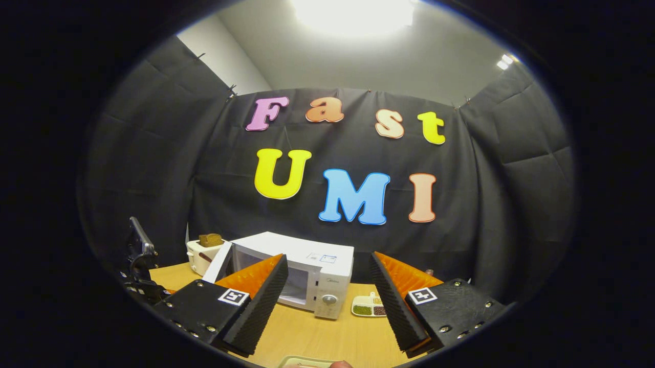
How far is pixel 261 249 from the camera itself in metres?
0.47

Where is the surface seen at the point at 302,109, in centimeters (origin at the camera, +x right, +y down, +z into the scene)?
(-17.3, -59.9, 97.8)

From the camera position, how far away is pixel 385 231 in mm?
808

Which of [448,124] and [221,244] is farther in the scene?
[448,124]

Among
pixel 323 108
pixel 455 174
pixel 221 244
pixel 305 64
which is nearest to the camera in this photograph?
pixel 221 244

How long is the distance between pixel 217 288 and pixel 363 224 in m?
0.82

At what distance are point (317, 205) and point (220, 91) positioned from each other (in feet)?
4.52

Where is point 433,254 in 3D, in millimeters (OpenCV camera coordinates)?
(597, 430, 720)

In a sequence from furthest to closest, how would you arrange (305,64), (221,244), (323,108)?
(305,64) → (323,108) → (221,244)

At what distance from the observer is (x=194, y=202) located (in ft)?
2.76

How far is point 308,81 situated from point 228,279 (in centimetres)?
272.0

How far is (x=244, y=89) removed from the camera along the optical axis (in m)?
1.70

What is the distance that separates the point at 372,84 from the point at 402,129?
1574 millimetres

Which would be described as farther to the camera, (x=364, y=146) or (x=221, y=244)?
(x=364, y=146)

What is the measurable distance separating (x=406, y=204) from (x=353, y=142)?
49.6cm

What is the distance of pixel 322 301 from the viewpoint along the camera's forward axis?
1.195 feet

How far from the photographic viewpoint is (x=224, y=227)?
861mm

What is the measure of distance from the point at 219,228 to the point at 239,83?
2.15 meters

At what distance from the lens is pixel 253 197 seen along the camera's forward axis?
900 mm

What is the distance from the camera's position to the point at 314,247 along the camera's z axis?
0.58 m

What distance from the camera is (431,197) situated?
0.80 meters

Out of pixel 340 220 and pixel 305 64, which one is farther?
pixel 305 64

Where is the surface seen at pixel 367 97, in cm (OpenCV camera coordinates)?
(27.6, -72.1, 97.0)
